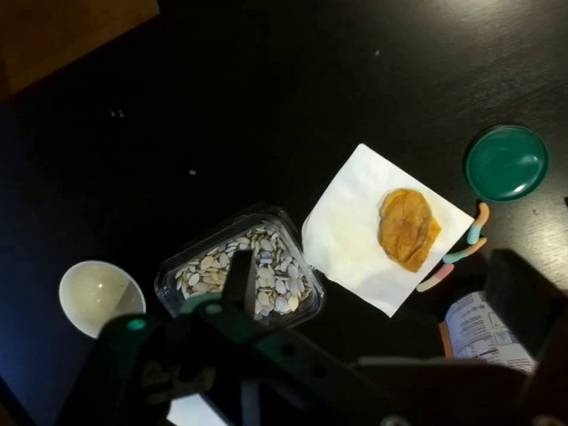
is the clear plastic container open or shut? it's open, with its contents showing from above.
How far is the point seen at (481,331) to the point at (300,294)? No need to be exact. approx 0.21 meters
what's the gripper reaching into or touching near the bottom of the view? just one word seeds
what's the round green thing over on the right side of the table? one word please lid
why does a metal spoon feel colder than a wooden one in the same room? metal conducts heat away from your hand faster than wood does.
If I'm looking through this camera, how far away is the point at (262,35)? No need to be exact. Depth: 0.49 meters.
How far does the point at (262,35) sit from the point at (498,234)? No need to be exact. roughly 0.36 meters
